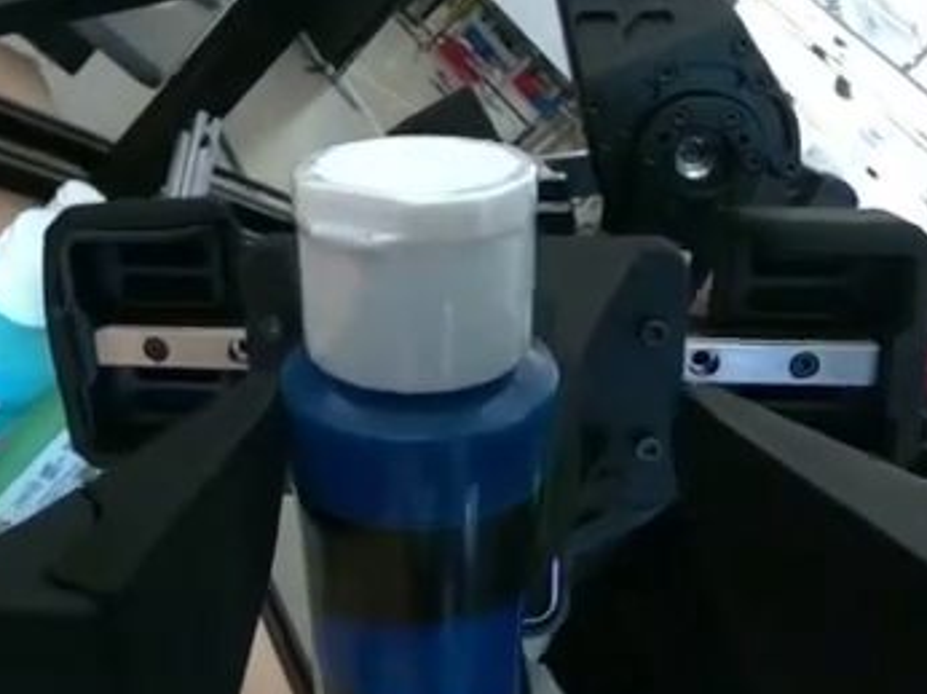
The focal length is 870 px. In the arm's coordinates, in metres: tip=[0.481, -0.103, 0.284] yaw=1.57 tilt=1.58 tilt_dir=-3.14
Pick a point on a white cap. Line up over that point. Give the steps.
White cap: at (416, 204)
Spot straight below the gripper: (484, 416)
Gap right in the picture ≈ -0.026 m
Gap up in the picture ≈ -0.012 m, ignoring height (the point only appears above the landing spot because of the viewpoint)
Picture right, in the arm's axes = (cos(yaw), sin(yaw)) = (cos(1.57), sin(1.57)) = (0.001, 1.000)
Picture up, in the arm's axes = (-sin(yaw), cos(yaw)) = (-1.000, 0.001)
Move = gap right × picture right + gap up × picture up = -0.026 × (0.001, 1.000) + (-0.012) × (-1.000, 0.001) = (0.012, -0.026) m
Goal = tip + move = (0.481, -0.103) + (0.012, -0.026) = (0.493, -0.129) m
Distance to move = √(0.012² + (-0.026)²) = 0.029 m
Lined up to begin with (within 0.02 m)? 0.029 ≥ 0.02, so no
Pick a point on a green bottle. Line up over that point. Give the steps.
Green bottle: at (36, 470)
Spot straight below the gripper: (484, 416)
Gap right in the picture ≈ -0.033 m
Gap up in the picture ≈ 0.155 m, ignoring height (the point only appears below the landing spot because of the viewpoint)
Picture right, in the arm's axes = (cos(yaw), sin(yaw)) = (cos(1.57), sin(1.57)) = (0.001, 1.000)
Picture up, in the arm's axes = (-sin(yaw), cos(yaw)) = (-1.000, 0.001)
Move = gap right × picture right + gap up × picture up = -0.033 × (0.001, 1.000) + 0.155 × (-1.000, 0.001) = (-0.155, -0.033) m
Goal = tip + move = (0.481, -0.103) + (-0.155, -0.033) = (0.326, -0.136) m
Distance to move = √((-0.155)² + (-0.033)²) = 0.158 m
Lined up to begin with (within 0.02 m)? 0.158 ≥ 0.02, so no
